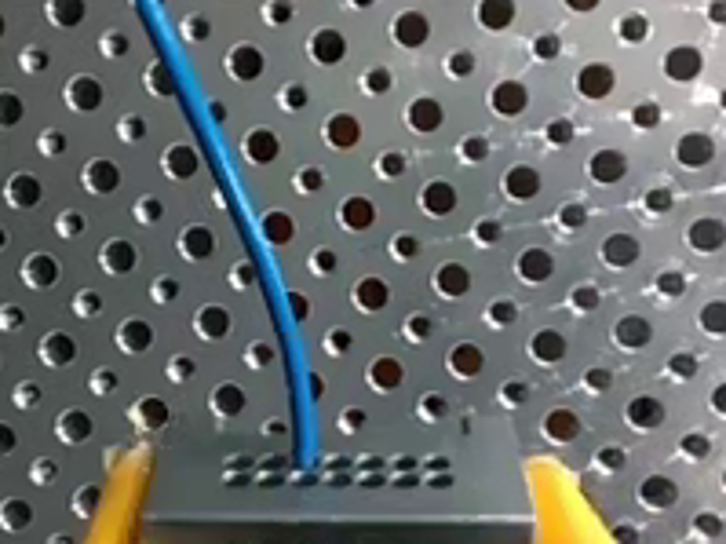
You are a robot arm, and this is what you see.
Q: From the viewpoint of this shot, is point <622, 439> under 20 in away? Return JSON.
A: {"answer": true}
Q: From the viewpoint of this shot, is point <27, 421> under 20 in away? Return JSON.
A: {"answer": true}
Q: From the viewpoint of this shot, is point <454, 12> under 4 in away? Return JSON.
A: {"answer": false}
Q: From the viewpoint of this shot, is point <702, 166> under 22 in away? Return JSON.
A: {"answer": true}
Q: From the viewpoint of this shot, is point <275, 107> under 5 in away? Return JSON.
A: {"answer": false}
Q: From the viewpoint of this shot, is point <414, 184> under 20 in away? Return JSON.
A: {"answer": true}
